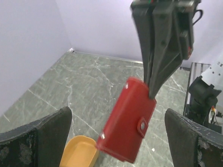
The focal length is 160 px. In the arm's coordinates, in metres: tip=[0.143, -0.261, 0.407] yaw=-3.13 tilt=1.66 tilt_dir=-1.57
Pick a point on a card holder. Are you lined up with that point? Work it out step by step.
Card holder: at (128, 120)
Going straight down, the gripper lands at: (125, 151)
Offset right in the image ≈ 0.006 m
Offset up in the image ≈ 0.030 m
Image right, in the arm's axes = (cos(yaw), sin(yaw)) = (cos(-3.13), sin(-3.13)) = (-1.000, -0.012)
Image up, in the arm's axes = (-sin(yaw), cos(yaw)) = (0.012, -1.000)
Move = offset right × image right + offset up × image up = 0.006 × (-1.000, -0.012) + 0.030 × (0.012, -1.000) = (-0.006, -0.030) m
Target = tip + move = (0.143, -0.261) + (-0.006, -0.030) = (0.137, -0.291) m
Distance to move = √((-0.006)² + (-0.030)²) = 0.031 m
Lined up (within 0.02 m)? 0.031 ≥ 0.02, so no
